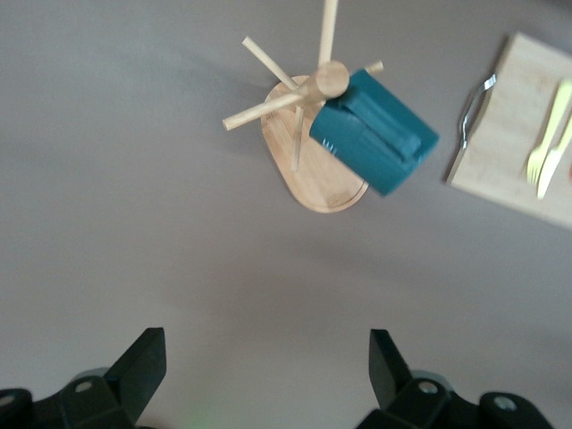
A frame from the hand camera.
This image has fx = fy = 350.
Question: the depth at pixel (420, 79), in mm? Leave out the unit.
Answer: 534

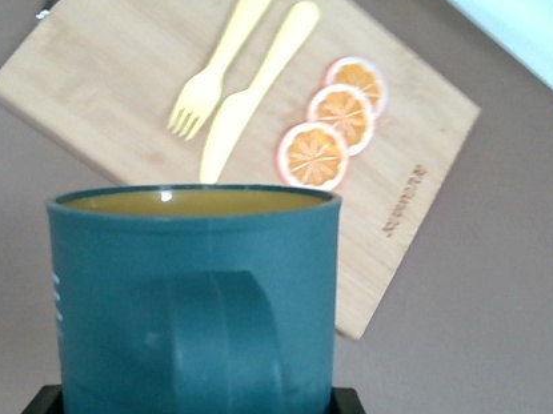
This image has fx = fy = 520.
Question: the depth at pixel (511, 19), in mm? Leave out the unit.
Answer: 545

